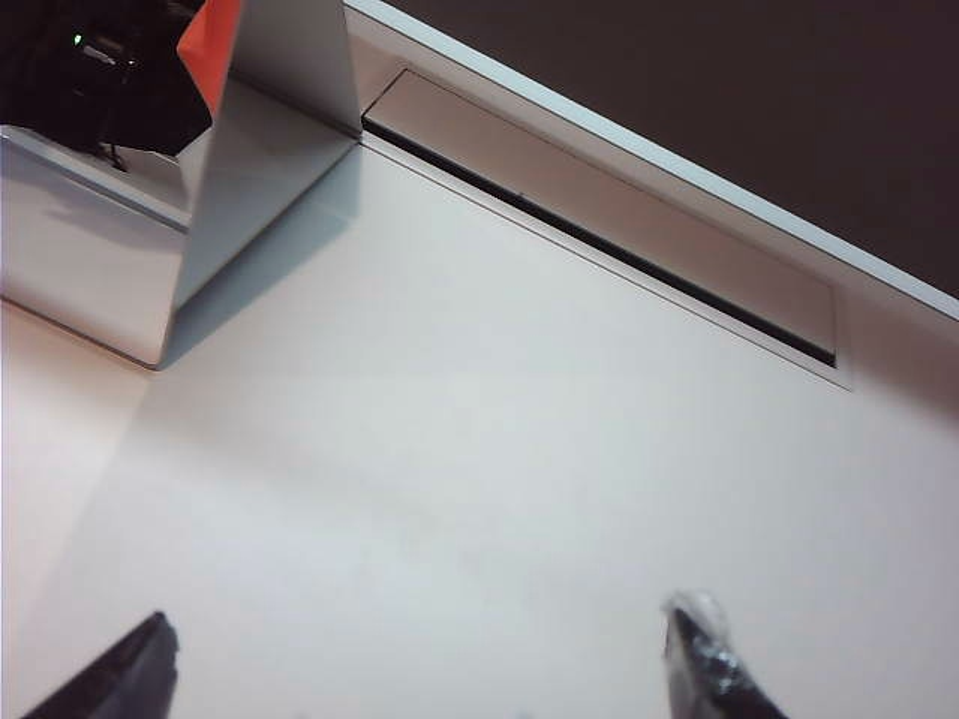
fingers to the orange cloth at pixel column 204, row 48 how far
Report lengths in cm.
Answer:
21.1
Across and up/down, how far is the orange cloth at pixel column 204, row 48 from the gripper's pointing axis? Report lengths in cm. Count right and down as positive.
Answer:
(-9.0, -5.0)
